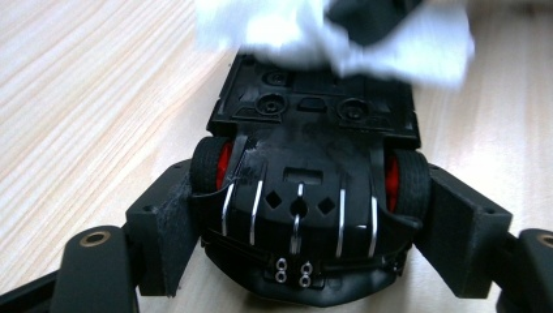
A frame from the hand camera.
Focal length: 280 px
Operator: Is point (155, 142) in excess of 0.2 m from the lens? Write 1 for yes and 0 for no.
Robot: 0
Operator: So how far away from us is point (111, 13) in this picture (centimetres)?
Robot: 19.1 cm
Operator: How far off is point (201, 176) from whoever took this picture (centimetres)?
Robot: 8.0 cm
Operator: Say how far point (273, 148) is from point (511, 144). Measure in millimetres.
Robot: 112 mm
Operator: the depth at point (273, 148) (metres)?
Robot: 0.078 m
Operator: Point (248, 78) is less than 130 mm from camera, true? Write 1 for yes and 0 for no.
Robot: 1
